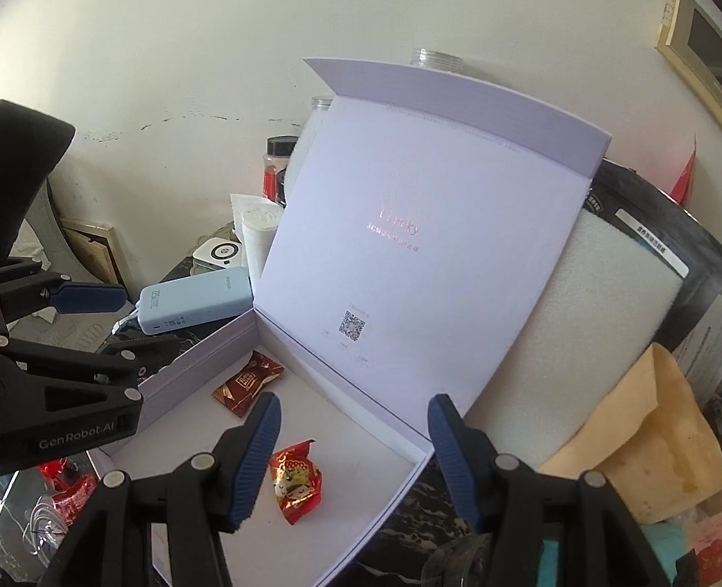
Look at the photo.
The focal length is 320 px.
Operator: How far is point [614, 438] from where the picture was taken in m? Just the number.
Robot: 0.13
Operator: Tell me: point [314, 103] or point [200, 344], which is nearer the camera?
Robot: point [200, 344]
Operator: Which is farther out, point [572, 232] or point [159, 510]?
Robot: point [572, 232]
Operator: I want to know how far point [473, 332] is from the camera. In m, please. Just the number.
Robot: 0.21
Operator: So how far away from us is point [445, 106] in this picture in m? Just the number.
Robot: 0.19
